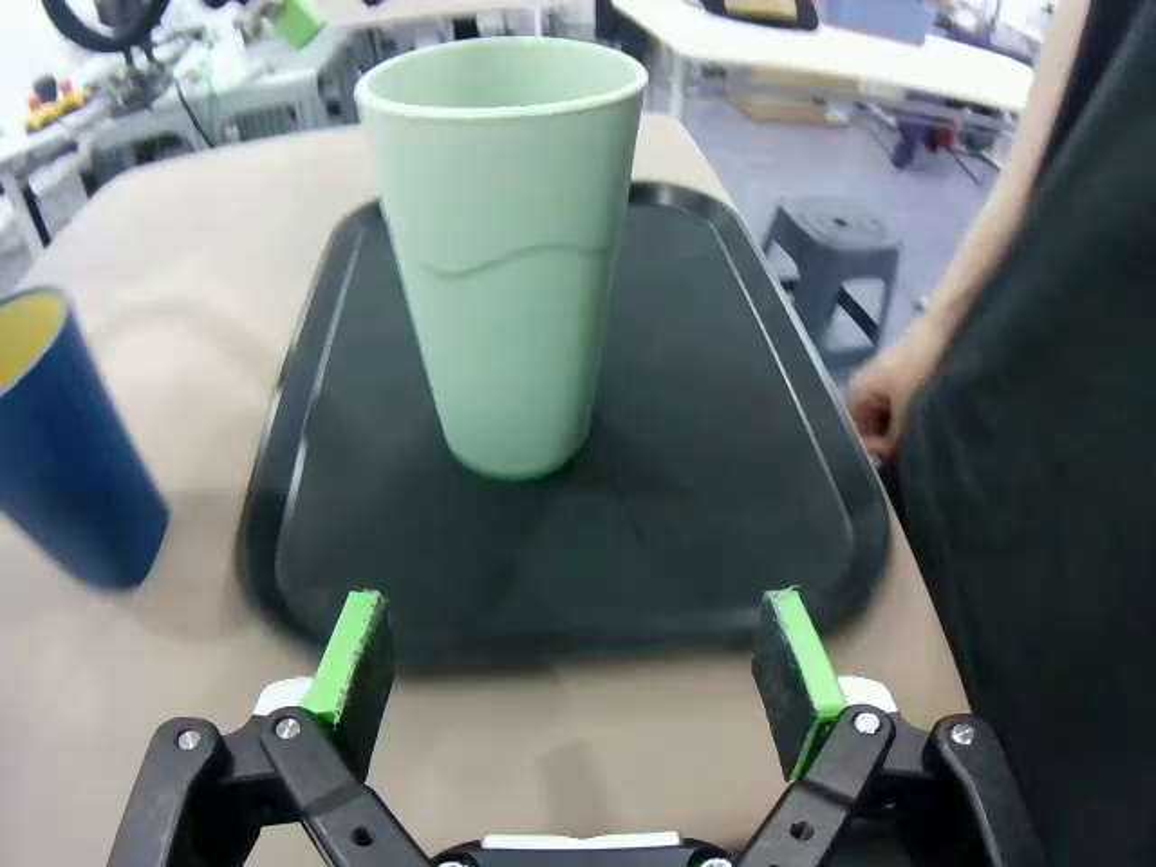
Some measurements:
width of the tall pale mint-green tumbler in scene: 0.074 metres
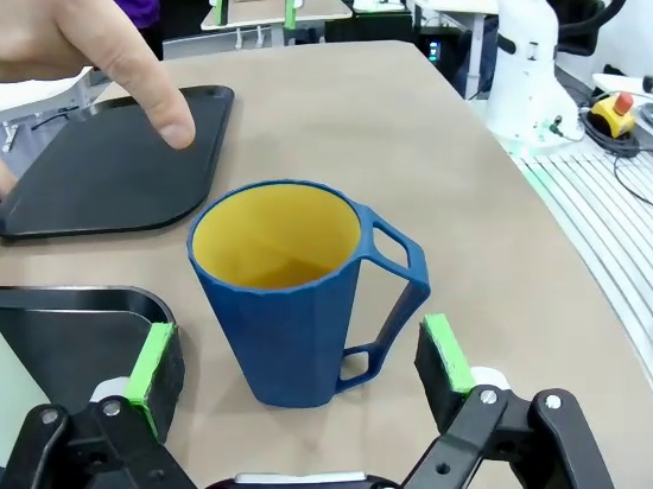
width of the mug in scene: 0.094 metres
